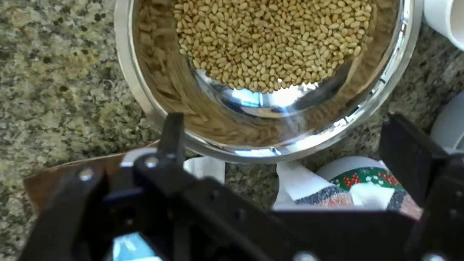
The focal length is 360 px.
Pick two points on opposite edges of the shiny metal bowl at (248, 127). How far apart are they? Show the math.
Real size ≈ 24.4 cm
Opposite edges: (116, 34), (417, 34)
Size in the image = 417 − 116 = 301 px
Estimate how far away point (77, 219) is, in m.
0.089
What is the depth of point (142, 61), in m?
0.288
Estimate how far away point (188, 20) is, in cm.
33.1
